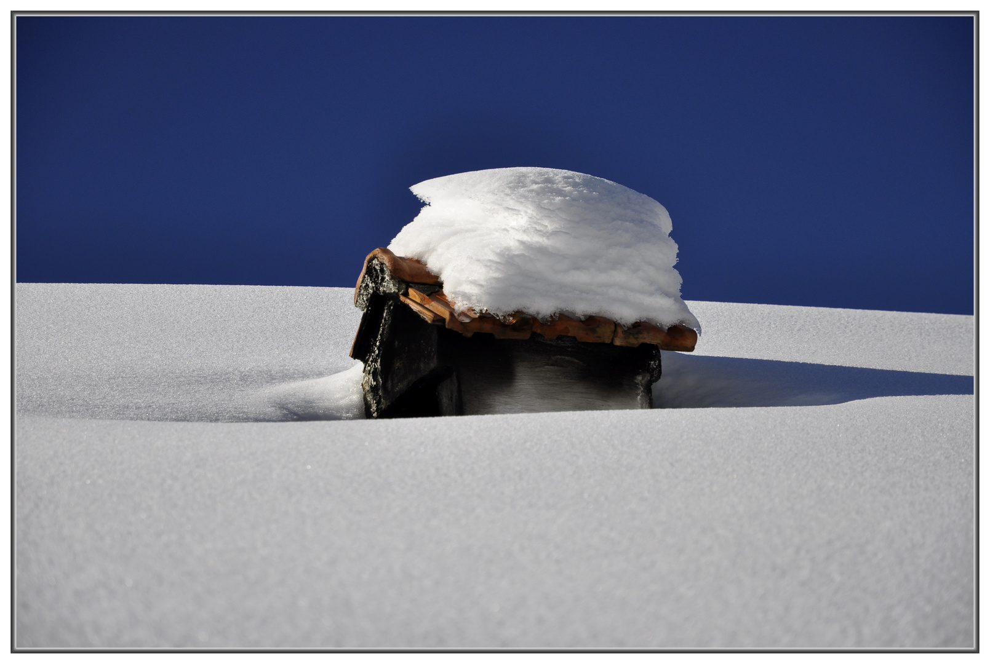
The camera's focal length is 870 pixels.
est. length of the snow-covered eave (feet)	3.6
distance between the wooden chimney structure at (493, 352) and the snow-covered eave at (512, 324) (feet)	0.7
